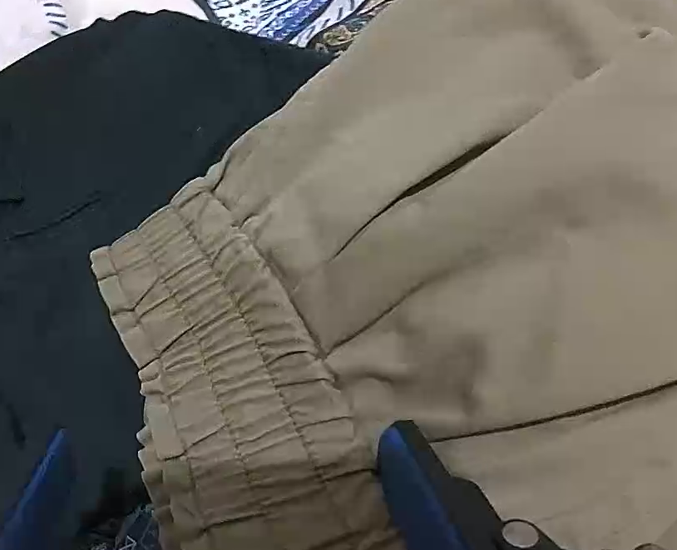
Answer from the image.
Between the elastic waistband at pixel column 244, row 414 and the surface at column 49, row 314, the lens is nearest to the elastic waistband at pixel column 244, row 414.
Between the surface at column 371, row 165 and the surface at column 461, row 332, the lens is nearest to the surface at column 461, row 332.
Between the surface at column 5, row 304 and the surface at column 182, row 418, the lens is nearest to the surface at column 182, row 418.
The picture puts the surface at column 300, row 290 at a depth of 12.6 cm.
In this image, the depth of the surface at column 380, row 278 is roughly 12.1 cm.
